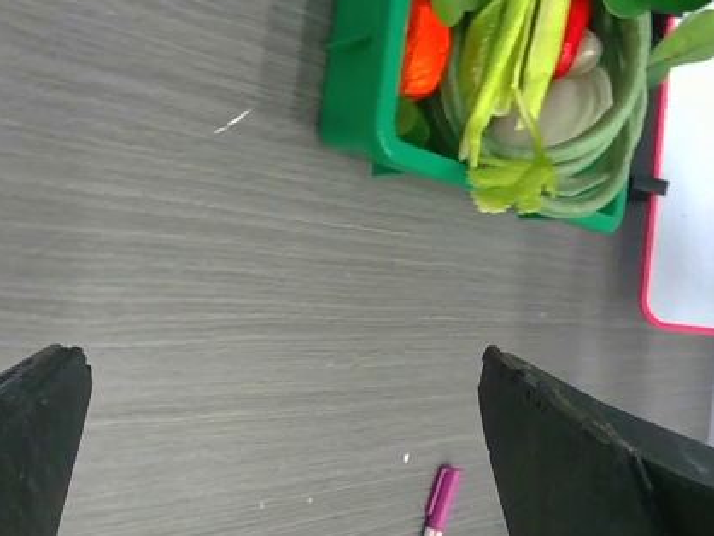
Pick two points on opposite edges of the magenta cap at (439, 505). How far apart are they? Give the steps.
Actual span ~ 4.2 cm
Edges: (432, 528), (452, 467)
Span in the image = sqrt((452 - 432)**2 + (528 - 467)**2) = 64 px
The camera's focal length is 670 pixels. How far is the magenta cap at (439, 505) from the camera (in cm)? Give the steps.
Distance from the camera = focal length * actual span / span in the image = 670 * 4.2 / 64 = 44.0 cm
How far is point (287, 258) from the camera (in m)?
0.363
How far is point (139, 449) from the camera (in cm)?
31.4
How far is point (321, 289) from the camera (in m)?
0.379
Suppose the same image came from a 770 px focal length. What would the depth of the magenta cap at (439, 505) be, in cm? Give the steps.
Distance from the camera = focal length * actual span / span in the image = 770 * 4.2 / 64 = 50.5 cm
